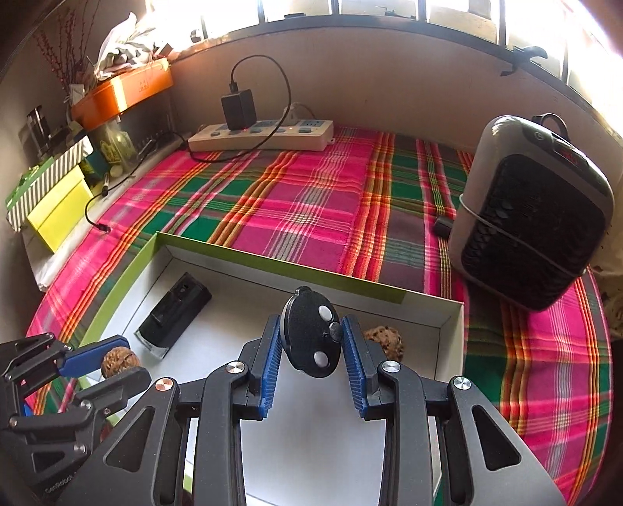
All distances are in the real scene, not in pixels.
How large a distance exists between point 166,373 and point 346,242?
7.05 inches

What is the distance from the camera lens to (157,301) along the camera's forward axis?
176 millimetres

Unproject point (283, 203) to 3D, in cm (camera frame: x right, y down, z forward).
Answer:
(-2.7, -6.0, 24.4)

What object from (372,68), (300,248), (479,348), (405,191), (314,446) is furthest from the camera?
(372,68)

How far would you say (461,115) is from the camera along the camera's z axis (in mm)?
284

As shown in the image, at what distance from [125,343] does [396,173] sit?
0.327 m

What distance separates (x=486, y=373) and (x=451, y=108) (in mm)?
385

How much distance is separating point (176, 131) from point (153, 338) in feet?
1.758

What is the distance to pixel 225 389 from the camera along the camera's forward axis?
0.067 m

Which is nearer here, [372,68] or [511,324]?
[511,324]

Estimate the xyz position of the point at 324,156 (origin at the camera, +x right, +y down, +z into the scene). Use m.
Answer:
(0.020, -0.143, 0.306)

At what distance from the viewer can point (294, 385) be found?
0.132m

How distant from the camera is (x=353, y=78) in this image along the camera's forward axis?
310 mm

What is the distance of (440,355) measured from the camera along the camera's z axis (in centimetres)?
13.0

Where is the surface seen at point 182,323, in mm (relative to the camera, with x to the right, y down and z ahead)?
(-92, 45, 153)

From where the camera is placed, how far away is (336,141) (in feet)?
1.111

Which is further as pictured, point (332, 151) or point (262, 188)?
point (332, 151)

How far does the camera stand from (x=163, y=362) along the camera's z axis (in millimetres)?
142

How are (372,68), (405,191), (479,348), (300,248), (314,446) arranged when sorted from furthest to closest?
1. (372,68)
2. (405,191)
3. (300,248)
4. (479,348)
5. (314,446)

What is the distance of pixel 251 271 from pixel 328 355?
86 mm

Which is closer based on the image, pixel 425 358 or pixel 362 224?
pixel 425 358

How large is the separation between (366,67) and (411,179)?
21.7cm

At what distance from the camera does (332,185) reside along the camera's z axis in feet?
0.857
